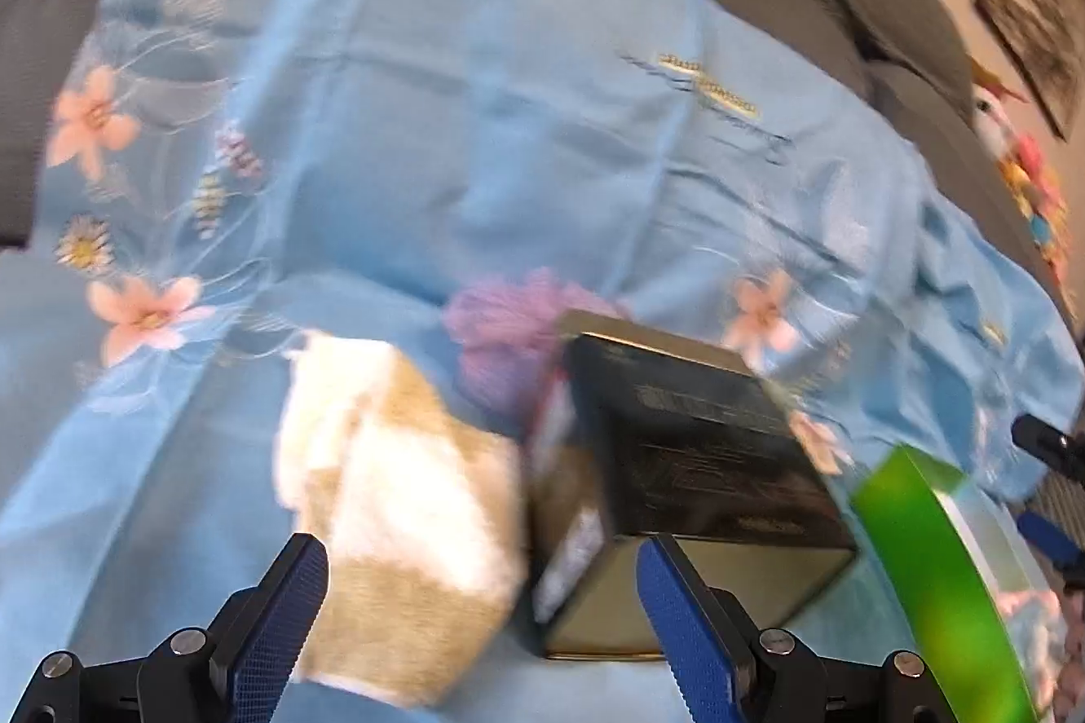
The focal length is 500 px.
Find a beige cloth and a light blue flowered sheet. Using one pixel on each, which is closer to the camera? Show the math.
Beige cloth: at (409, 497), depth ≈ 20.7 cm
Light blue flowered sheet: at (337, 118), depth ≈ 30.6 cm
Comparison: 20.7 < 30.6
Closer: beige cloth
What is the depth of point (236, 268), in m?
0.354
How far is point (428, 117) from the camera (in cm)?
31.1
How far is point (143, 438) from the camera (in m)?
0.215
